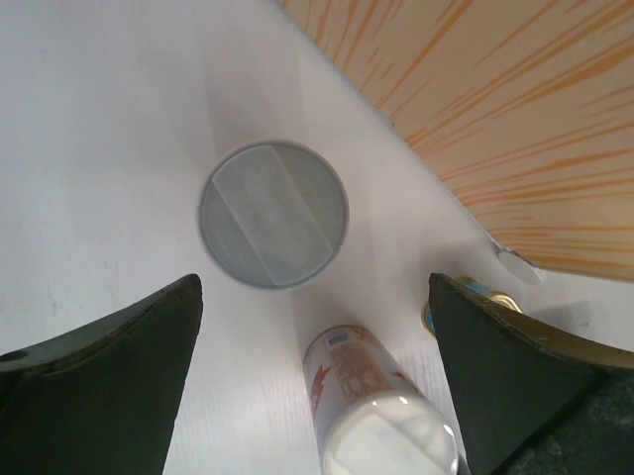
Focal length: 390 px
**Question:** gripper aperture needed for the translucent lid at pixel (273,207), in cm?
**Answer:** 6.3 cm

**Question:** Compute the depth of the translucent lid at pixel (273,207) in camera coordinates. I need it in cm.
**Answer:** 16.4 cm

